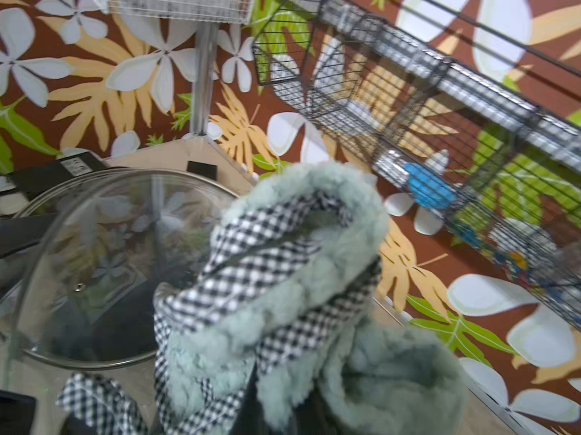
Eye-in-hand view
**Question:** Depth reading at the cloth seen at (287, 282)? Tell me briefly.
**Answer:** 6.5 cm or so.

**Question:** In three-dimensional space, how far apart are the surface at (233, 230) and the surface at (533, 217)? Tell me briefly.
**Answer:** It comes to 48.2 cm.

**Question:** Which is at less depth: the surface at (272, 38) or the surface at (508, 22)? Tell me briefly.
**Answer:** The surface at (508, 22), by the look of it.

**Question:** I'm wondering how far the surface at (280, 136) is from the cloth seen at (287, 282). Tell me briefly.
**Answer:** Approximately 57.2 cm.

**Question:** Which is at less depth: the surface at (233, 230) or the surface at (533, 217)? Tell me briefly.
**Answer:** Pretty sure it's the surface at (233, 230).

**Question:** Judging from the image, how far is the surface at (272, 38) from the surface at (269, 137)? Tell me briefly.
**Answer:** Just about 19.6 cm.

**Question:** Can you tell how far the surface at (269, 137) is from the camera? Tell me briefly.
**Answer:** Around 62.0 cm.

